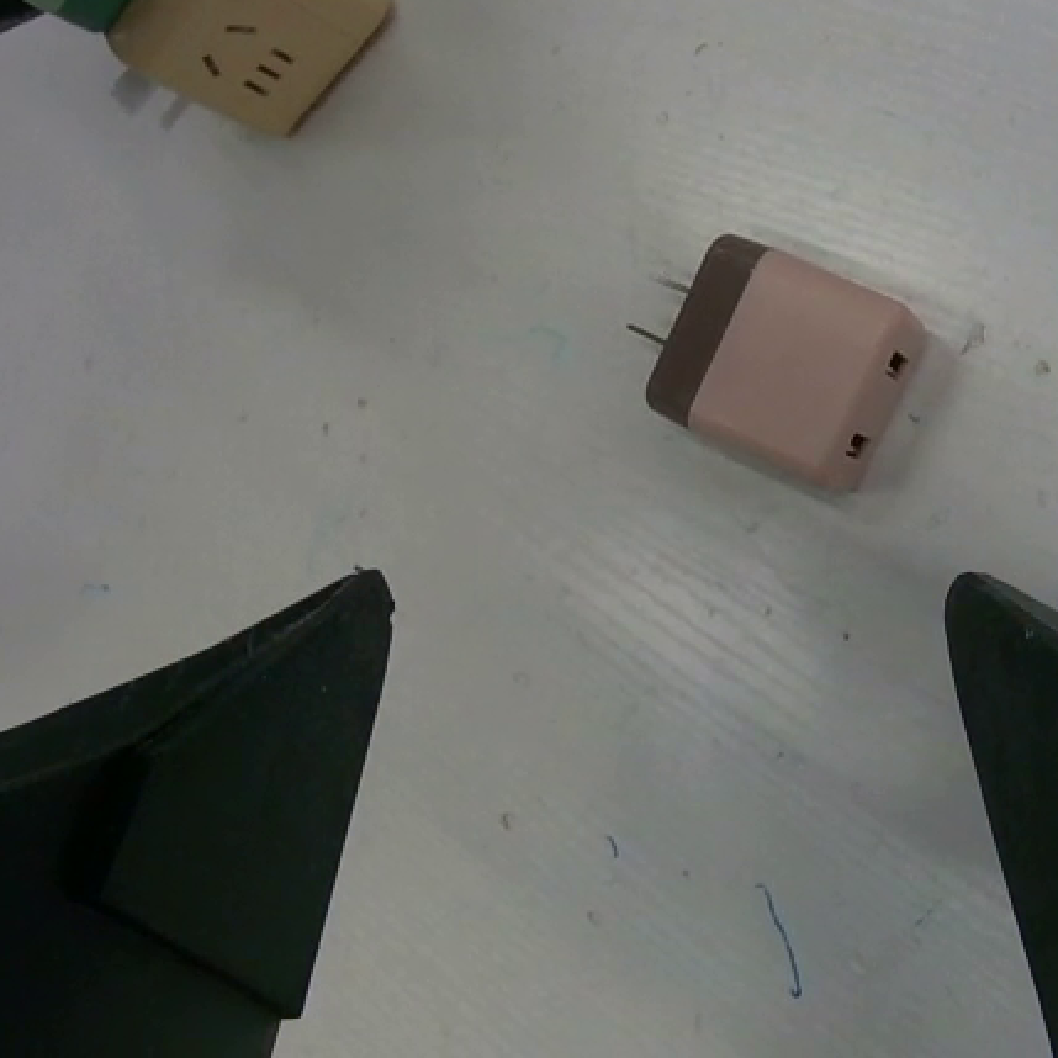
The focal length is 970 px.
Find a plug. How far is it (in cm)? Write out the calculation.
Position in the image: (785, 366)
Endpoints: (678, 314), (894, 410)
Size in pixels = sqrt((894 - 678)**2 + (410 - 314)**2) = 236 px
Physical size ~ 4.9 cm
Distance = focal length * physical size / size in pixels = 970 * 4.9 / 236 = 20.1 cm
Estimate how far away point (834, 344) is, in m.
0.19
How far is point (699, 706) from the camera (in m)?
0.22
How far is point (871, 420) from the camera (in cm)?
19.5
